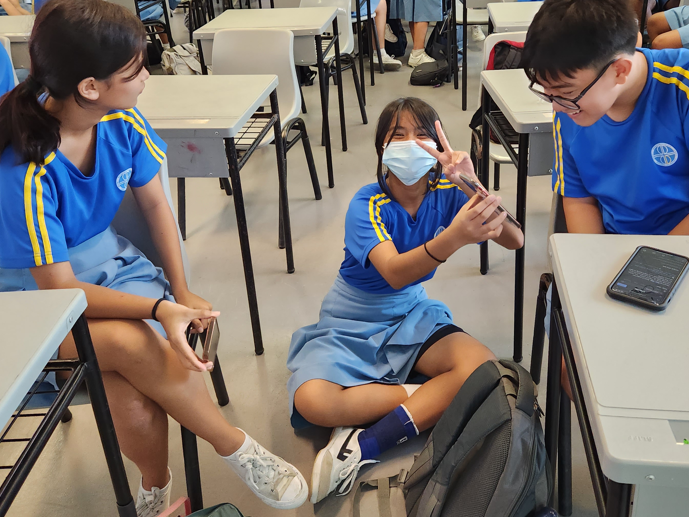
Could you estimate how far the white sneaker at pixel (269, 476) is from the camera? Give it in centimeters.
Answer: approximately 175.0 cm
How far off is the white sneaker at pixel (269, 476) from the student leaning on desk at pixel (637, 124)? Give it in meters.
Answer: approximately 1.078 m
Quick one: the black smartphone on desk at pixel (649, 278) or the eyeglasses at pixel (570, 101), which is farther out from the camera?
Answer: the eyeglasses
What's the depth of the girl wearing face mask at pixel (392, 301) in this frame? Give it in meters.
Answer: approximately 2.027 m
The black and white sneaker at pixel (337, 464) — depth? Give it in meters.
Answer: approximately 1.813 m
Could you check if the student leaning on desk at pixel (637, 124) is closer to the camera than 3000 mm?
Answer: yep
